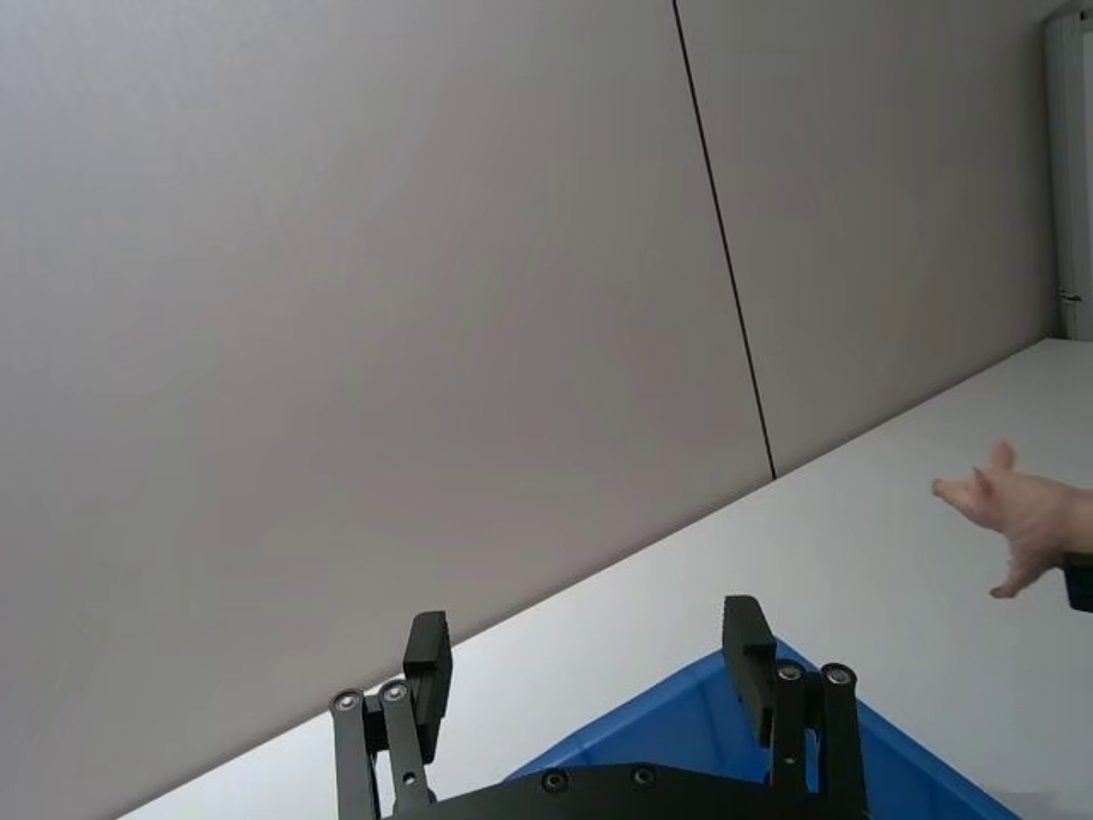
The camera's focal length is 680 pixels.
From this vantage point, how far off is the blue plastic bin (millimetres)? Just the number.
366
